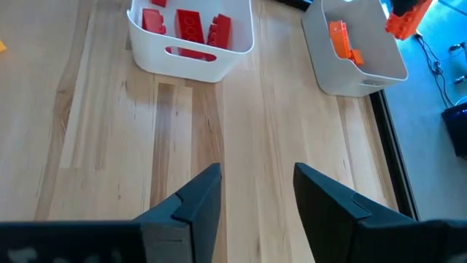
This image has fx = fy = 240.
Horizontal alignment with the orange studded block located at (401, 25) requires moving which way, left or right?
Right
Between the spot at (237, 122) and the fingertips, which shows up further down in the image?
The fingertips
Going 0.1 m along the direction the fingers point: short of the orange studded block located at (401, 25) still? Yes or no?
Yes
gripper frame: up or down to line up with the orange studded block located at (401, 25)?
Up
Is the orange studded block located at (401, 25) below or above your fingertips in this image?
Above
